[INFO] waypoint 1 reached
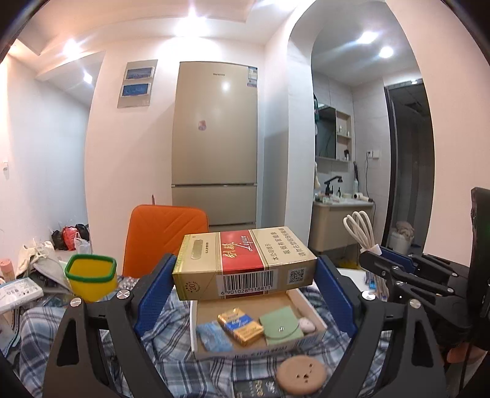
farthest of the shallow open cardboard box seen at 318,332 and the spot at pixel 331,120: the spot at pixel 331,120
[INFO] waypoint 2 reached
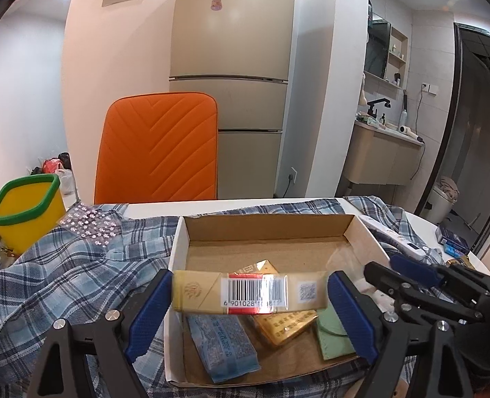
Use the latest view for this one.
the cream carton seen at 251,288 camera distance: 0.1 metres
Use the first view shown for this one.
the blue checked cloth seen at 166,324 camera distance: 0.3 metres
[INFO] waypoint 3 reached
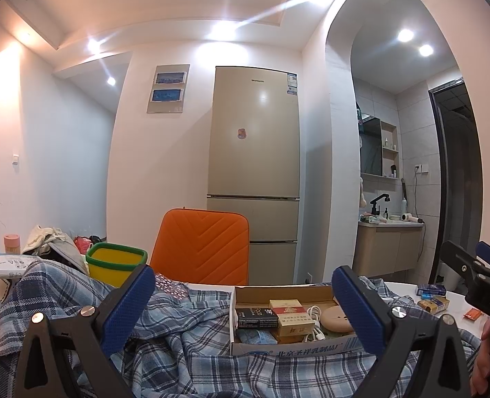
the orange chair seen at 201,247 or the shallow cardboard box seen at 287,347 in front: the shallow cardboard box
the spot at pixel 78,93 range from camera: 2.1 metres
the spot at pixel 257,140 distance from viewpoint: 1.2 metres
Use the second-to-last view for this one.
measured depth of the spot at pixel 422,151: 1.3 metres
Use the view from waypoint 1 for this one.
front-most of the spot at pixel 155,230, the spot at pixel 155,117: the spot at pixel 155,230
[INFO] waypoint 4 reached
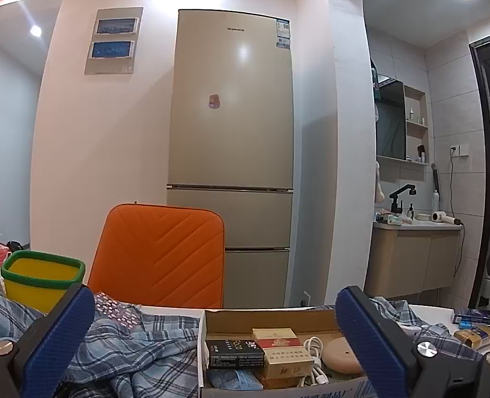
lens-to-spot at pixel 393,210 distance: 1.8 metres
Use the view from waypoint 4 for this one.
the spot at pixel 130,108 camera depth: 1.5 metres
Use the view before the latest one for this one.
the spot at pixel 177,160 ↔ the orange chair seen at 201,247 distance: 1.1 metres
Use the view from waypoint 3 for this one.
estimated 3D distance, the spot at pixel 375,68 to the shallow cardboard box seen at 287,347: 2.4 metres
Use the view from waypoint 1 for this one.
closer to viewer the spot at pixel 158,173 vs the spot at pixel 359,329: the spot at pixel 359,329
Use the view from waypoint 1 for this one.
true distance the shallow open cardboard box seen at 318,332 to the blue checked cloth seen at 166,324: 0.3 metres
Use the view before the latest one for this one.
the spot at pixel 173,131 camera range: 1.6 metres
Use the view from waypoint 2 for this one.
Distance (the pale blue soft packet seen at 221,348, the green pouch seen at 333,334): 0.1 metres
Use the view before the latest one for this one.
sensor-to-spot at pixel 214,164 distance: 1.1 metres
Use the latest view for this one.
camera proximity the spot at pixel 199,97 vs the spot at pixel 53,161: the spot at pixel 199,97
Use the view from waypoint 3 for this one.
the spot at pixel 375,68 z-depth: 1.5 metres
